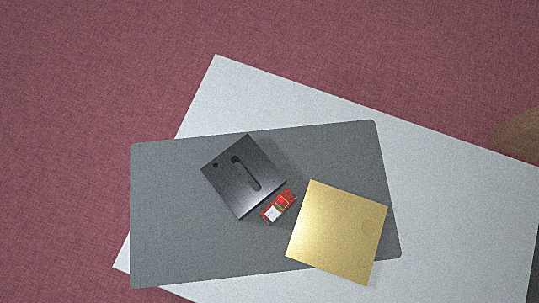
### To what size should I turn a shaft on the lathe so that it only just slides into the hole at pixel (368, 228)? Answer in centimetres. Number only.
3

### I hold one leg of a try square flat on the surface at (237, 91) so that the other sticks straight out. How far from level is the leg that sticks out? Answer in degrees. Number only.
90

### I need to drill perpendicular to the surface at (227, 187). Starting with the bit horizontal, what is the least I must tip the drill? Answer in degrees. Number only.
90

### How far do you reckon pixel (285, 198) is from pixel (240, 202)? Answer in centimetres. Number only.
9

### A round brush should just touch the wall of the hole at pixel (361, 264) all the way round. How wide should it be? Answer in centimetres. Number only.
2

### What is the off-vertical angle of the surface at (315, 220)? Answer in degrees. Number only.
90

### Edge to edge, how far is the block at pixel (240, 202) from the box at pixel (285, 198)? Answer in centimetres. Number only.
1

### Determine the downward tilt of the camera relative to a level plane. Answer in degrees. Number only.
75

